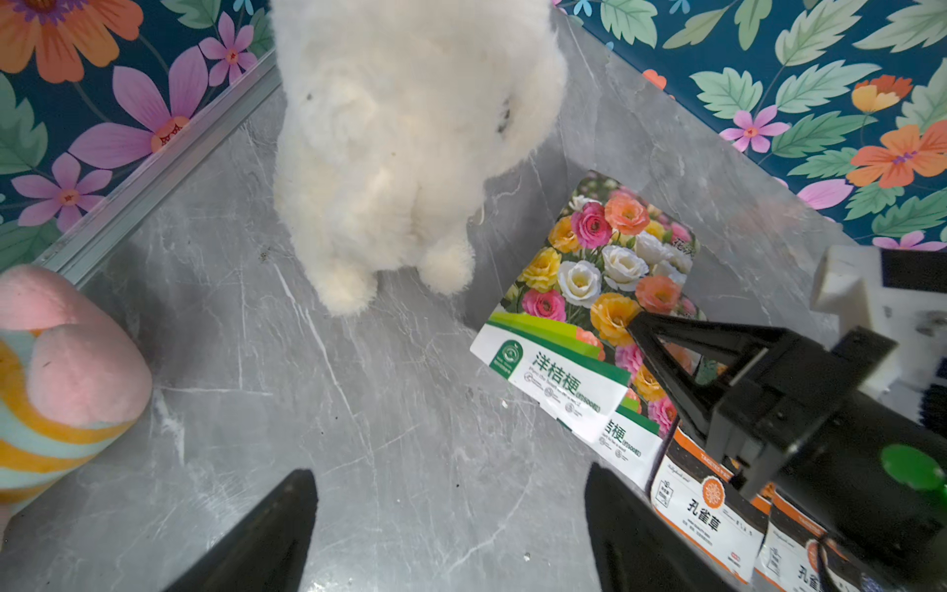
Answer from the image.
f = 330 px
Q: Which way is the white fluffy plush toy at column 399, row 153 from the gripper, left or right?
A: Left
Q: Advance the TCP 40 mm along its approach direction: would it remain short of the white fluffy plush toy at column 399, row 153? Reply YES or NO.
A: YES
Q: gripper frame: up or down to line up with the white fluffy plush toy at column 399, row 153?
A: Up
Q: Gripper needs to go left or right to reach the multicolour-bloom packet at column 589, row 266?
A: Right
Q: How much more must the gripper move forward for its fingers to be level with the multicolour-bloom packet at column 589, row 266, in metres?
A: 0.176 m
